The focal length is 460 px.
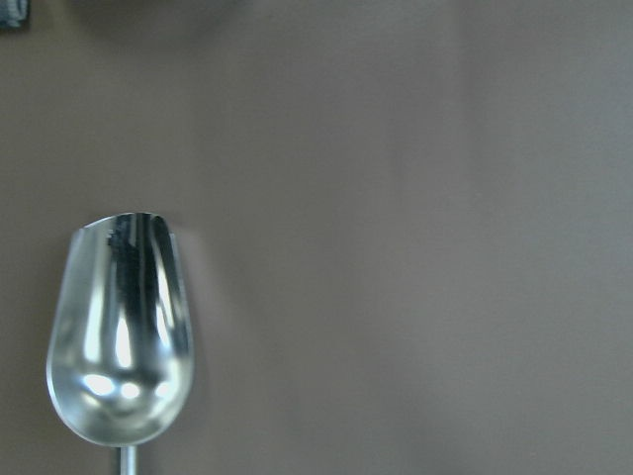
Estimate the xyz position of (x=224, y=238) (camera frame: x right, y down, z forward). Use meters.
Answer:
(-0.065, 0.002, 0.318)

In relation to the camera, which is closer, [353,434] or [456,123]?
[456,123]

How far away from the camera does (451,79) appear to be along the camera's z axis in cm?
29.4

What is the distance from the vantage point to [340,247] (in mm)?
310

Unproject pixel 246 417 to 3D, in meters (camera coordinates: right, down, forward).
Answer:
(-0.051, 0.130, 0.328)

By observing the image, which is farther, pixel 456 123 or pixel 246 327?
pixel 246 327

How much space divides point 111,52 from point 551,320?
347 millimetres

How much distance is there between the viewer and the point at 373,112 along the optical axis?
30.0 cm

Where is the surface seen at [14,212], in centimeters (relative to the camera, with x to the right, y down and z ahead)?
(-22.1, -1.7, 33.2)

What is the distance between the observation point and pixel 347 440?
32.2cm

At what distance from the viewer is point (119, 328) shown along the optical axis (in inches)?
12.44

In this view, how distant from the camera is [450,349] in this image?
0.31 meters

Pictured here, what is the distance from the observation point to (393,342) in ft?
1.02

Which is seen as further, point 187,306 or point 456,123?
point 187,306

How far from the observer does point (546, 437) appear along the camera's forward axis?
0.31m

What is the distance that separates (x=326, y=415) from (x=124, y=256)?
0.589ft

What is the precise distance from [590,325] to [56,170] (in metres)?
0.38

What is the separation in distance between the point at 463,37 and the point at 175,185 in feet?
0.70

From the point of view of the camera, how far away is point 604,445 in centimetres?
30.3

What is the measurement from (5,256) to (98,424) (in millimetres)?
140

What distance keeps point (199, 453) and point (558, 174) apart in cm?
31.4
